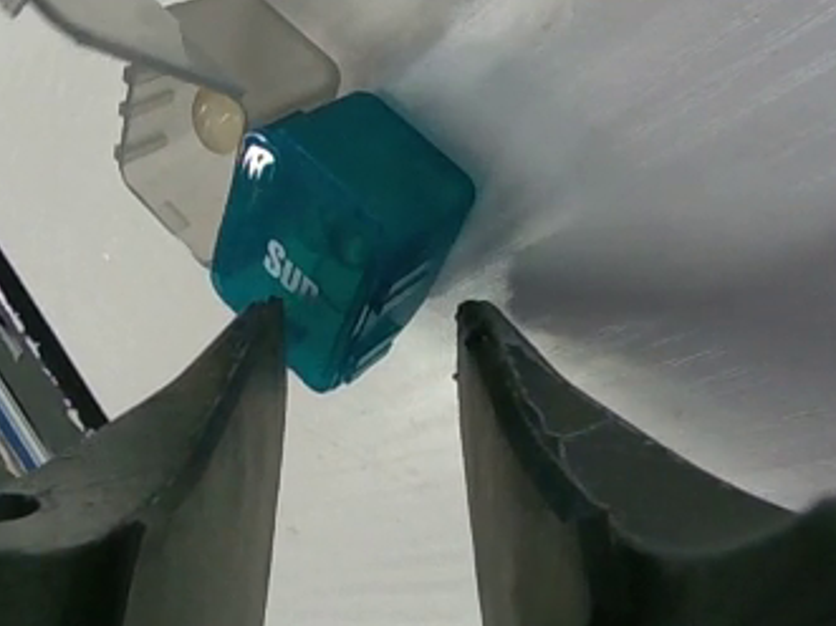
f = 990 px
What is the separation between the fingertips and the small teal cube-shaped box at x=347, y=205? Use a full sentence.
The small teal cube-shaped box at x=347, y=205 lies roughly 2.5 cm from the fingertips.
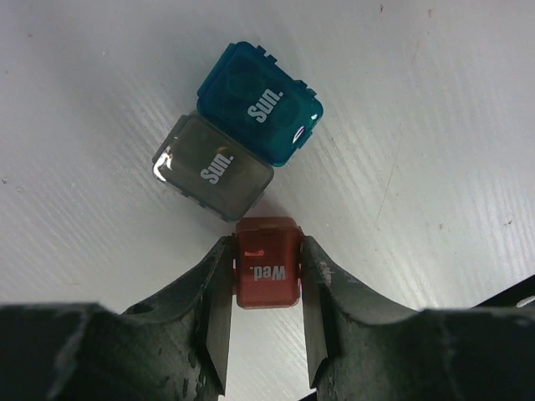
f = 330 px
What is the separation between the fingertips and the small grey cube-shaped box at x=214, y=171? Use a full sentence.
The small grey cube-shaped box at x=214, y=171 lies roughly 4.7 cm from the fingertips.
